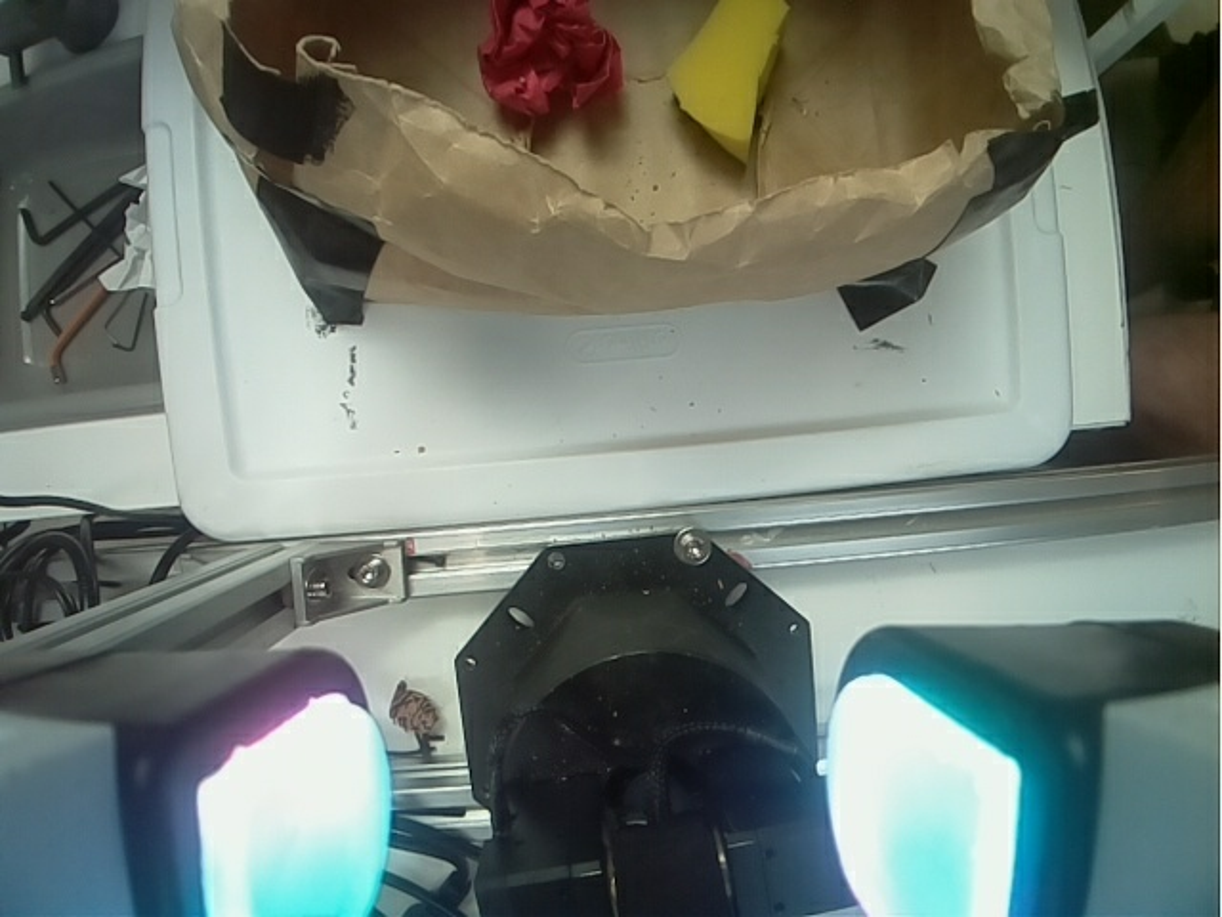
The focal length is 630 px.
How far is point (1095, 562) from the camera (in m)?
0.29
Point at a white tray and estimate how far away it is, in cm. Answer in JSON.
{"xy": [611, 402], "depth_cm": 28.5}
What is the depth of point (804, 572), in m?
0.29
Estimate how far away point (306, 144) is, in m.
0.16
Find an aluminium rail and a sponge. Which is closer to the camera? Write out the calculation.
Aluminium rail: pixel (764, 541), depth ~ 28.5 cm
Sponge: pixel (730, 73), depth ~ 24.5 cm
Depths: 24.5 < 28.5
Closer to the camera: sponge
